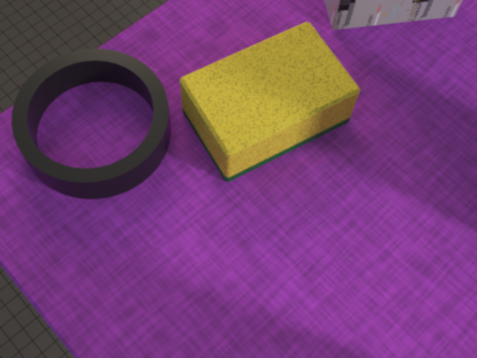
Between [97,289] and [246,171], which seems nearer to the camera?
[97,289]

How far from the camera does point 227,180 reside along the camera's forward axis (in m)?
0.40

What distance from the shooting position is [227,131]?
0.37 m

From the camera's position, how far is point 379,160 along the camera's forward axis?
0.41m

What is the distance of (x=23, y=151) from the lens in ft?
1.24

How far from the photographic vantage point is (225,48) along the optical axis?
1.456 feet

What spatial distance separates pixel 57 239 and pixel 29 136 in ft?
0.21

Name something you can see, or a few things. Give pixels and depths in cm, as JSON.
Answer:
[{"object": "sponge", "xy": [267, 100], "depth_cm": 38.1}]

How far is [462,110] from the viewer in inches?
16.87

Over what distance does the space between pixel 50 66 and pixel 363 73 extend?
0.675ft

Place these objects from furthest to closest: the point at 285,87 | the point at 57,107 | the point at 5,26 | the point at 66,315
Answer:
1. the point at 5,26
2. the point at 57,107
3. the point at 285,87
4. the point at 66,315

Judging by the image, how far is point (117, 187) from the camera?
1.263ft

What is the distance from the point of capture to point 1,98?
1.40 meters

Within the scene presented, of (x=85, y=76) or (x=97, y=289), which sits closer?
(x=97, y=289)

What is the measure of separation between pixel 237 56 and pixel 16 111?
13.8 centimetres

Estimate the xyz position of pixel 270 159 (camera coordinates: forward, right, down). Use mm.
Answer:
(404, 20, -12)

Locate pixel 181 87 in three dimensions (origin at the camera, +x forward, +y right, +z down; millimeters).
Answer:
(391, -35, -55)

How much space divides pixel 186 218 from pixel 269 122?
0.250 ft
